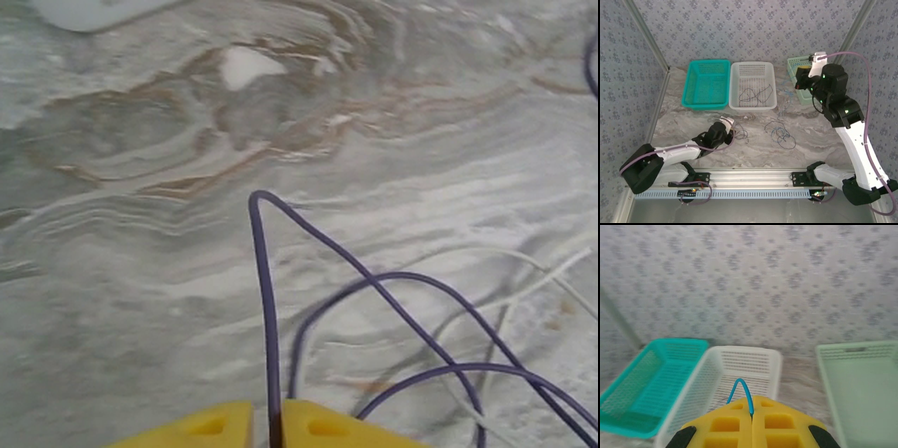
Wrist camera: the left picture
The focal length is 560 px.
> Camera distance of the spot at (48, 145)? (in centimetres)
17
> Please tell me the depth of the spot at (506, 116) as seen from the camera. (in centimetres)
20
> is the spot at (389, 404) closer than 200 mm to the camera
yes
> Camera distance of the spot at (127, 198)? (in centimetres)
16
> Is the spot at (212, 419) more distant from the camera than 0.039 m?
yes
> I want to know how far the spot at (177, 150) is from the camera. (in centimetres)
17
